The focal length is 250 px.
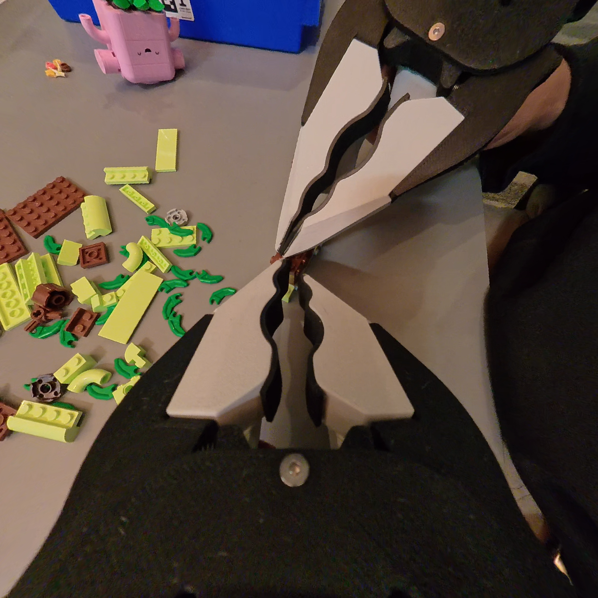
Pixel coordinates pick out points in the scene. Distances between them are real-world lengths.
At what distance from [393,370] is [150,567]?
6.7cm

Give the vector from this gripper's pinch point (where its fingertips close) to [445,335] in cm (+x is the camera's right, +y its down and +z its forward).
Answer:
(10.1, 4.0, 2.1)

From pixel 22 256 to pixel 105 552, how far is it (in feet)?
0.739

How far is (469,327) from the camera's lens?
0.176 metres

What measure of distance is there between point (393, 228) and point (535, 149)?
11.5 cm

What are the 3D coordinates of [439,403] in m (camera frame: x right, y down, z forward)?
(0.038, 0.028, 0.067)

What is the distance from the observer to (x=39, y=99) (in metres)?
0.233

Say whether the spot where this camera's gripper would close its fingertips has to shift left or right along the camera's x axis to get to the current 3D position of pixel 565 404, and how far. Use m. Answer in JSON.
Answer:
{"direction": "right", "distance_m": 0.136}

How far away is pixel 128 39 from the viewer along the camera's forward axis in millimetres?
208

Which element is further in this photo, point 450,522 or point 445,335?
point 445,335

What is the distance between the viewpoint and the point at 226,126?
0.234 metres

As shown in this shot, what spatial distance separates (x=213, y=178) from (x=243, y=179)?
24 millimetres

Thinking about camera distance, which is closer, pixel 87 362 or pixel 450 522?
pixel 450 522

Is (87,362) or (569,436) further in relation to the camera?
(87,362)

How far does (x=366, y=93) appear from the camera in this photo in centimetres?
11.5

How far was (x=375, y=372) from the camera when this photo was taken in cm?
7.6

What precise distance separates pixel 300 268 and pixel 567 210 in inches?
8.12

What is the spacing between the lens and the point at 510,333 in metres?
0.157

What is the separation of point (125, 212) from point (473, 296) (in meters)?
0.272

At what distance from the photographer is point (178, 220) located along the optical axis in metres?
0.190

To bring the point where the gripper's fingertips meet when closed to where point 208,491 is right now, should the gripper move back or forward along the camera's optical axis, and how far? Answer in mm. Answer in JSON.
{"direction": "back", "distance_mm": 106}

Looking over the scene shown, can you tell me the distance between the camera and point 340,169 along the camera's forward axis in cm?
15.7

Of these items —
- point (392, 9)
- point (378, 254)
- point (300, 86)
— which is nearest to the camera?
point (392, 9)

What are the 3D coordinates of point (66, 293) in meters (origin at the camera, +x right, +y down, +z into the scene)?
(-0.153, -0.003, 0.165)

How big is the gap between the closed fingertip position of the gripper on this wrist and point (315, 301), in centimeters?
4.8

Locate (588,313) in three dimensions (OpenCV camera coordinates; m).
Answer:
(0.157, 0.008, 0.136)

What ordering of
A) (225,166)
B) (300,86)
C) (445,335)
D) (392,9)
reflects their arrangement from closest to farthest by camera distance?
1. (392,9)
2. (445,335)
3. (225,166)
4. (300,86)
